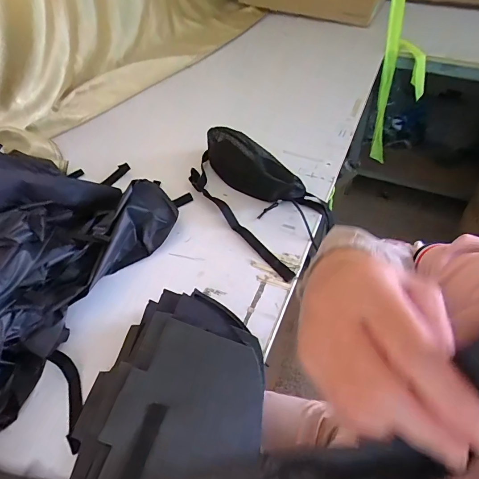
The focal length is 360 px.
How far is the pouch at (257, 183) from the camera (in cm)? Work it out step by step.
Edge pixels: (207, 139), (318, 246)
Actual size ~ 33.4 cm
Apparent size = sqrt((318 - 207)**2 + (246 - 139)**2) = 154 px
Distance from the camera = focal length * actual size / apparent size = 360 * 33.4 / 154 = 78.1 cm
